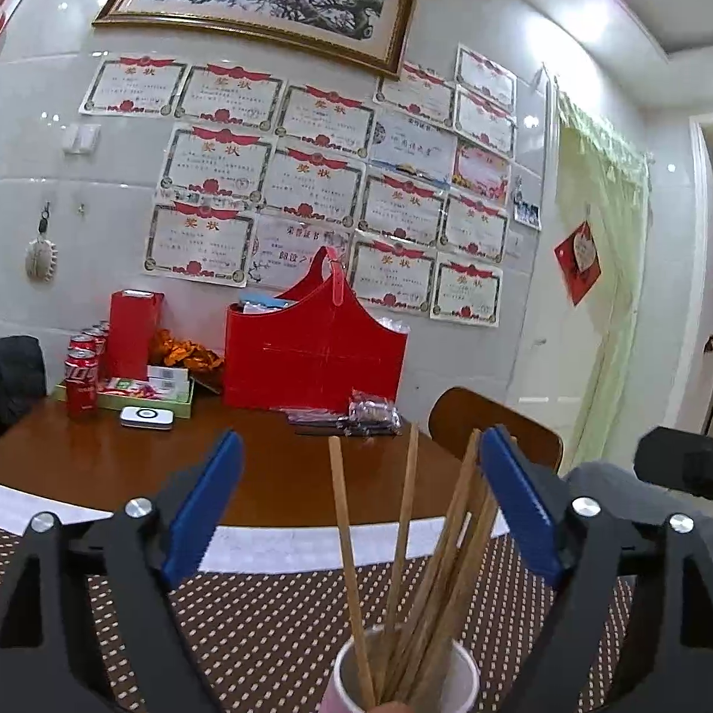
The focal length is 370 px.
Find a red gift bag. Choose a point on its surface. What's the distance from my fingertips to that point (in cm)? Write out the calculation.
Where the fingertips would meet: at (359, 431), depth ≈ 13.1 cm
Red gift bag: at (305, 355), depth ≈ 78.8 cm
Forward = object depth - fingertip depth = 78.8 - 13.1 = 65.7 cm
Right of the fingertips ≈ -11.7 cm
Down from the fingertips ≈ 0.8 cm
Straight-line distance = √(forward² + right² + down²) = √(65.7² + (-11.7)² + 0.8²) = 66.7 cm
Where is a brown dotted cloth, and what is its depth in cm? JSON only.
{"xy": [265, 638], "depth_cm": 22.8}
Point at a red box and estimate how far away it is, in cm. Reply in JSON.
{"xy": [136, 311], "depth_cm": 69.4}
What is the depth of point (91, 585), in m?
0.208
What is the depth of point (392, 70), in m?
0.903
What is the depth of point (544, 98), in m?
1.158
